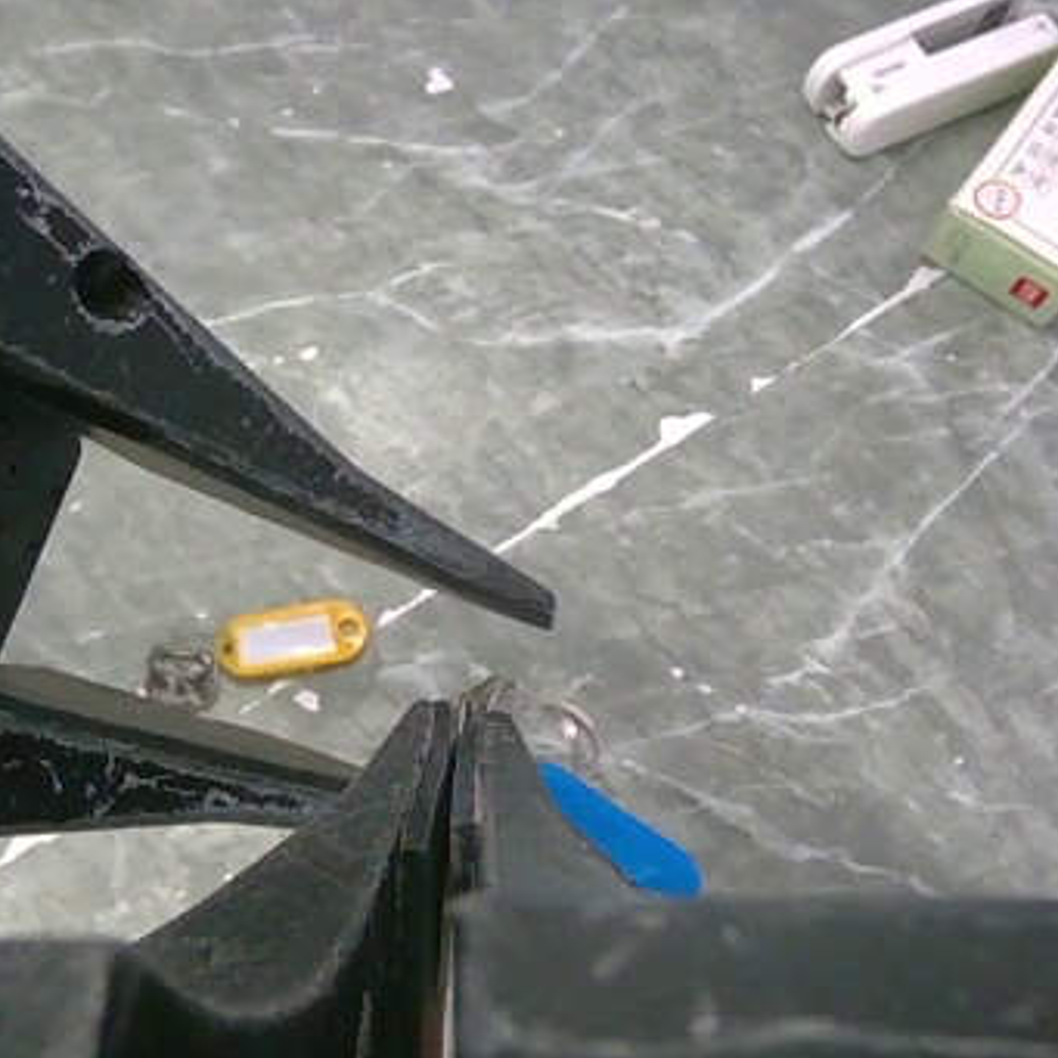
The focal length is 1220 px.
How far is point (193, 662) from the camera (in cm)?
39.6
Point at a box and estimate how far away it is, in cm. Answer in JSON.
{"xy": [1040, 209], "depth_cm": 44.4}
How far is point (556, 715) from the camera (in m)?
0.400
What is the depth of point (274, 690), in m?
0.396
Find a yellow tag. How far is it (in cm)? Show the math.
Pixel: (324, 634)
Edge pixels: (217, 653), (367, 628)
Apparent span = √((367 - 217)² + (653 - 628)²) = 152 px
Physical span ≈ 4.9 cm
Depth = focal length · physical span / apparent span = 1220 · 4.9 / 152 = 39.3 cm
